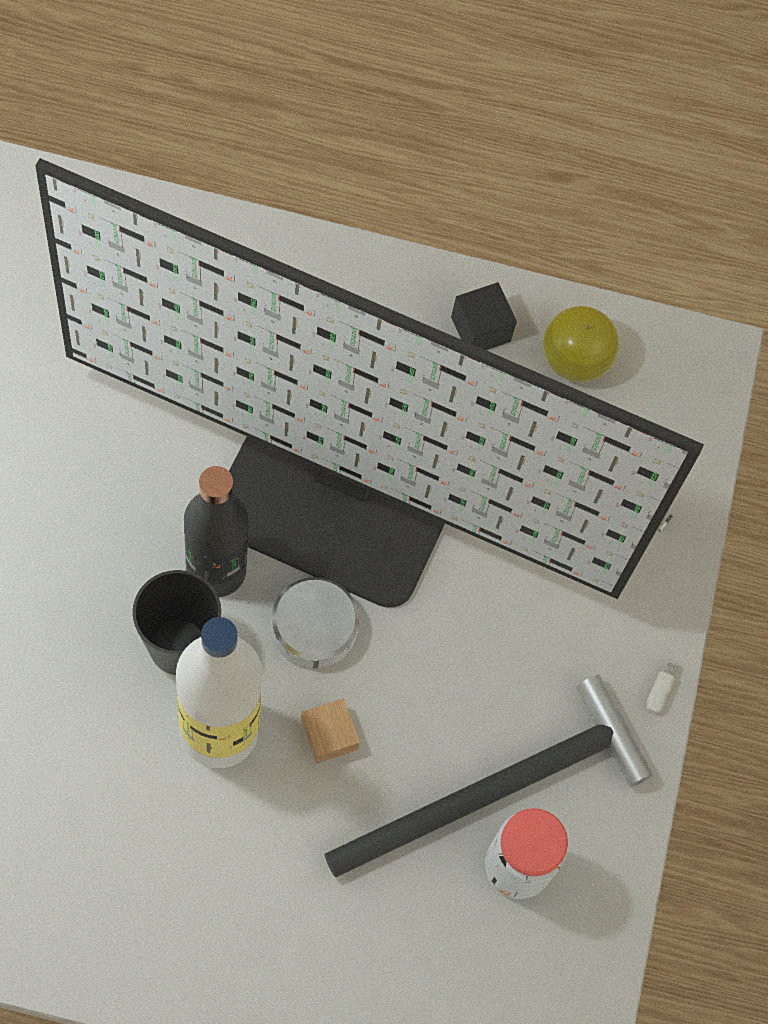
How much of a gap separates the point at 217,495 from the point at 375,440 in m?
0.17

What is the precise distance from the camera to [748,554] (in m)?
2.85

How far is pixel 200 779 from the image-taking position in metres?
1.94

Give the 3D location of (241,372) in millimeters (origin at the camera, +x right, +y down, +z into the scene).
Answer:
(-131, -128, 1866)

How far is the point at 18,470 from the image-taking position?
2043mm

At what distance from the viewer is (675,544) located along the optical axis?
2.07 meters

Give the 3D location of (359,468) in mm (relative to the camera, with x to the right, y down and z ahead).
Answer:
(-23, -42, 1947)

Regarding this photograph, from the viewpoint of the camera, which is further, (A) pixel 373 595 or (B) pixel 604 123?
(B) pixel 604 123

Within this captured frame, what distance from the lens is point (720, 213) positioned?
3050 millimetres

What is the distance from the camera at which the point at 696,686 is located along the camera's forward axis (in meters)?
2.01

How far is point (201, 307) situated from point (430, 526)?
387 millimetres

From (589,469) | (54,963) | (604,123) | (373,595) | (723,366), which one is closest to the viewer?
(589,469)

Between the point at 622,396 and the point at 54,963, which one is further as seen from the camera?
the point at 622,396

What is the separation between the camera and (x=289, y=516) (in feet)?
6.68

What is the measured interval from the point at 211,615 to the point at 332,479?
19.7 cm

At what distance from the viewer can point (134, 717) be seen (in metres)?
1.96

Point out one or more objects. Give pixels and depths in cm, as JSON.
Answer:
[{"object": "bottle", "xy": [219, 696], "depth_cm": 175.6}, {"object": "monitor", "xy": [353, 407], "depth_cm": 183.0}]

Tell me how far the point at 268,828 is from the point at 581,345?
57.7 cm
